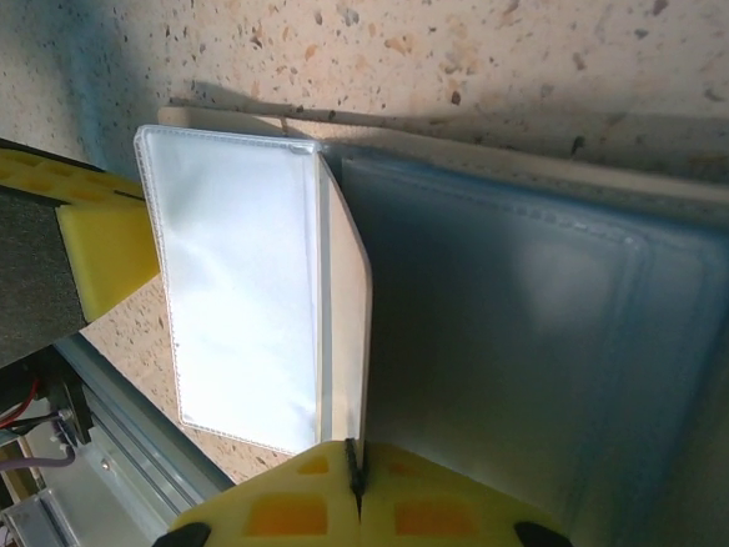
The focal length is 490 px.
camera distance the point at (35,406) minus the point at (139,215) (cm) ... 28.6
the point at (435,470) z distance from camera (cm) ... 7.7
nearest pick (the point at (231,116), the point at (416,465)) ... point at (416,465)
the point at (538,245) range from camera (cm) ... 7.7
the point at (224,508) camera distance (cm) ... 6.6
